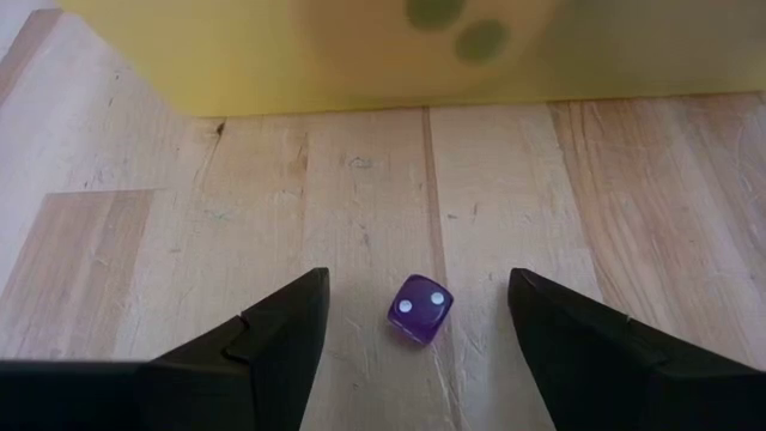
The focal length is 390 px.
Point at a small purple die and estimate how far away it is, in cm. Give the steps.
Pixel: (419, 307)
Opposite edges: (404, 334), (435, 282)
Size in pixels = √((435 - 404)² + (334 - 282)²) = 61 px
Real size ≈ 1.5 cm
Depth = focal length × real size / size in pixels = 390 × 1.5 / 61 = 9.6 cm
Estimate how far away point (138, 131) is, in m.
0.14
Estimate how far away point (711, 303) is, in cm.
10.8
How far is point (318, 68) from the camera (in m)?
0.12
